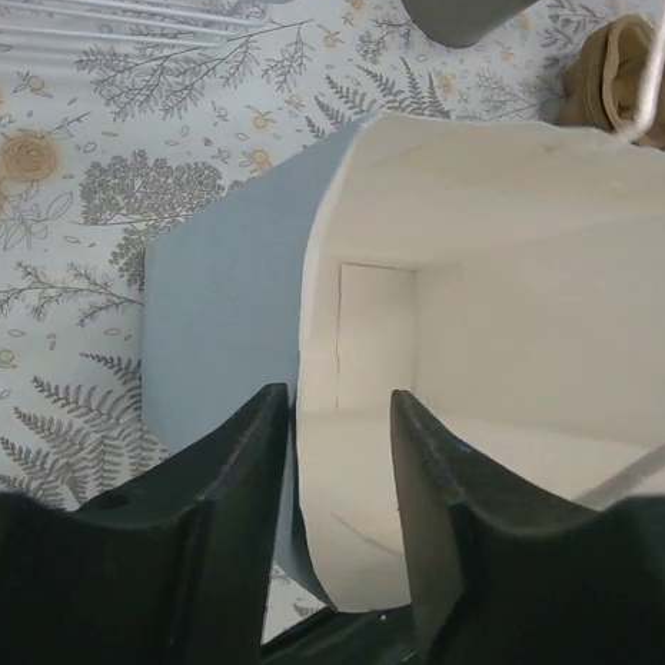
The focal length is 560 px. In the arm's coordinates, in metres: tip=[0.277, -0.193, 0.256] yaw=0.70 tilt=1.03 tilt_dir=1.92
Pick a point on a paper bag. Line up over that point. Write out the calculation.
Paper bag: pixel (539, 271)
Spot straight below the gripper: (154, 377)
Error right in the image ≈ 0.174 m
Error up in the image ≈ 0.062 m
Image right, in the arm's axes = (cos(yaw), sin(yaw)) = (cos(0.70), sin(0.70)) = (0.765, 0.644)
Image up, in the arm's axes = (-sin(yaw), cos(yaw)) = (-0.644, 0.765)
Move = error right · image right + error up · image up = 0.174 · (0.765, 0.644) + 0.062 · (-0.644, 0.765) = (0.093, 0.159) m
Goal = tip + move = (0.277, -0.193) + (0.093, 0.159) = (0.370, -0.034) m
Distance to move = √(0.093² + 0.159²) = 0.184 m
Lined up already (within 0.02 m)? 0.184 ≥ 0.02, so no
